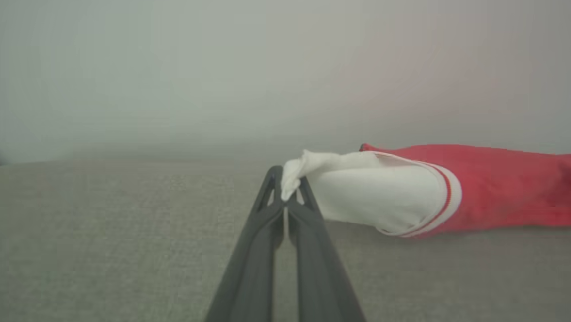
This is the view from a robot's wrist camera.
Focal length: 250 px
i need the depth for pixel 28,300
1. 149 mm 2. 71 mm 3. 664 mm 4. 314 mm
1
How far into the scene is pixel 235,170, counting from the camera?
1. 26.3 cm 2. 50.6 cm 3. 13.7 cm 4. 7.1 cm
1
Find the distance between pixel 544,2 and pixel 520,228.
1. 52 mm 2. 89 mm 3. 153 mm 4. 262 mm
4
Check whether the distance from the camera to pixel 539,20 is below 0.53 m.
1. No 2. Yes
2
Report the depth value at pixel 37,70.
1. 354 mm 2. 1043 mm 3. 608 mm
1
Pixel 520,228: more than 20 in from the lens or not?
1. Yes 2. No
2
